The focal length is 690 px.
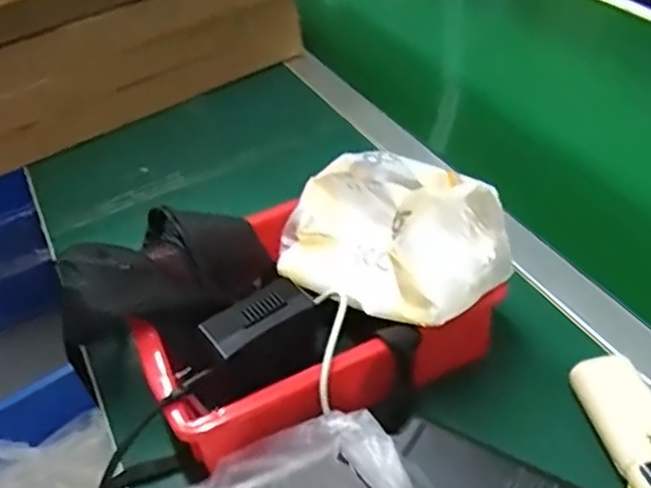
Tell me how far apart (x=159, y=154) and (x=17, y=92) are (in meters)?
0.16

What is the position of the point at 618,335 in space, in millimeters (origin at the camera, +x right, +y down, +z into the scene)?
(230, 72, 538)

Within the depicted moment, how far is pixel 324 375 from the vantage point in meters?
0.42

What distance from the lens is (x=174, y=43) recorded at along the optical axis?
2.752 ft

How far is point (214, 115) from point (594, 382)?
0.51 meters

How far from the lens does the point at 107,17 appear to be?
0.75 m

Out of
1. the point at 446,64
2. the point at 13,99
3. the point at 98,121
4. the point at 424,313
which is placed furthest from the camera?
the point at 446,64

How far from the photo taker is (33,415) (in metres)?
1.11

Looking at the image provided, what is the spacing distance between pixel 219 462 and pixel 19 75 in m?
0.50

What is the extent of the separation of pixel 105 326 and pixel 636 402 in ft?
1.20

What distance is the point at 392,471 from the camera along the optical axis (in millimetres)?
360

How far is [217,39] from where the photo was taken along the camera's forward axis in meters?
0.88

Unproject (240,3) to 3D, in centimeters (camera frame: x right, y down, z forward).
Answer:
(-10.9, -30.9, 87.9)

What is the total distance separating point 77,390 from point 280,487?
31.64 inches

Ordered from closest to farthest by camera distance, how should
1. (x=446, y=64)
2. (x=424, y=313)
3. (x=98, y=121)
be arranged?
(x=424, y=313), (x=98, y=121), (x=446, y=64)

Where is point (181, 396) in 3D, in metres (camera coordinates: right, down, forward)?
(-0.088, 0.094, 0.420)

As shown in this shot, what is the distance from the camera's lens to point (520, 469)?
1.278ft

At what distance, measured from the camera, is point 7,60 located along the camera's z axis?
705mm

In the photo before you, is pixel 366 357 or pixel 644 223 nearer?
pixel 366 357

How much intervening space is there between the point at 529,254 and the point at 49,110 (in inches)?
22.22

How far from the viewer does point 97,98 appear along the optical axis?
32.07 inches

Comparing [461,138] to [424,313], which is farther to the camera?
[461,138]

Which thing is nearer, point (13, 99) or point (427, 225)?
point (427, 225)
